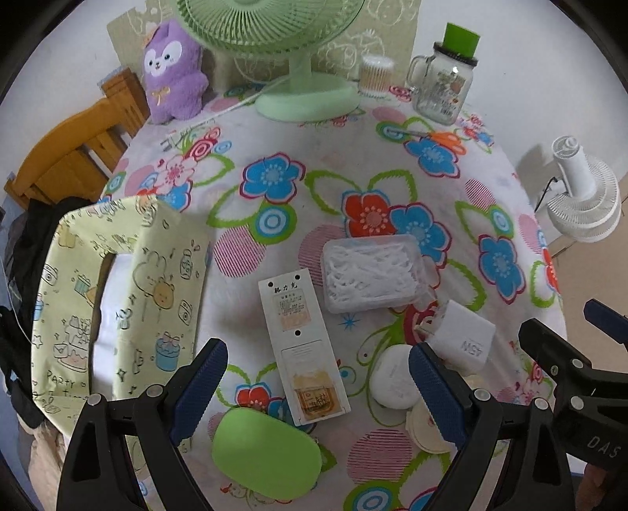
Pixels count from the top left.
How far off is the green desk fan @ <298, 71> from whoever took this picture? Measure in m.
0.271 m
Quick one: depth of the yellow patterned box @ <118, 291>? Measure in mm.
204 mm
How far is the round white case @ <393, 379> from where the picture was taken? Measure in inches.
6.7 in
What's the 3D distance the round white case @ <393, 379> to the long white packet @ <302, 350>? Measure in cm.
7.5 cm
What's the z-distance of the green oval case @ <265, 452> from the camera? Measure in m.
0.151 m
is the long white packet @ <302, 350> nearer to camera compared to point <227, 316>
yes
